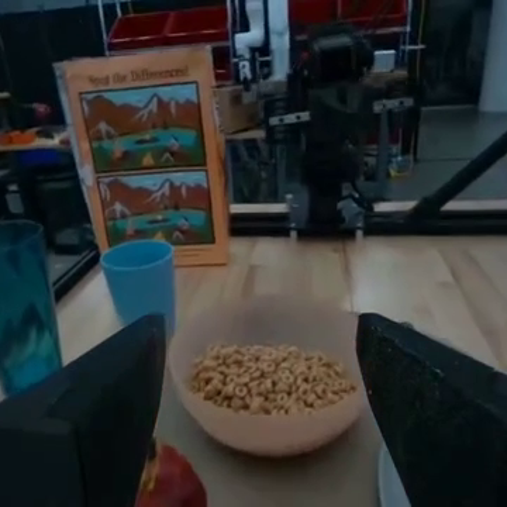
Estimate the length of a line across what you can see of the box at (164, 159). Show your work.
Actual size ≈ 21.6 cm
Opposite edges: (79, 170), (220, 153)
Size in pixels = √((220 − 79)² + (170 − 153)²) = 142 px
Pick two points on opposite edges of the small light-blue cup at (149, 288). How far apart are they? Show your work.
Actual size ≈ 6.7 cm
Opposite edges: (110, 290), (173, 288)
Size in pixels = √((173 − 110)² + (290 − 288)²) = 63 px
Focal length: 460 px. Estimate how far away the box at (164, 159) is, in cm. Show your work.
Depth = focal length × actual size ÷ size in pixels = 460 × 21.6 ÷ 142 = 70.0 cm
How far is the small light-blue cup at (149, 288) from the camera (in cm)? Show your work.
Depth = focal length × actual size ÷ size in pixels = 460 × 6.7 ÷ 63 = 48.9 cm
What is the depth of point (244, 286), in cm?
64.2
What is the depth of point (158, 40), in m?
3.726
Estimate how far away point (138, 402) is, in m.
0.082
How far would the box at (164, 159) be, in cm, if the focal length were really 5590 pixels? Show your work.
Depth = focal length × actual size ÷ size in pixels = 5590 × 21.6 ÷ 142 = 850.3 cm
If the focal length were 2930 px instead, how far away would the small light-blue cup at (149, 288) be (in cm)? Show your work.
Depth = focal length × actual size ÷ size in pixels = 2930 × 6.7 ÷ 63 = 311.6 cm
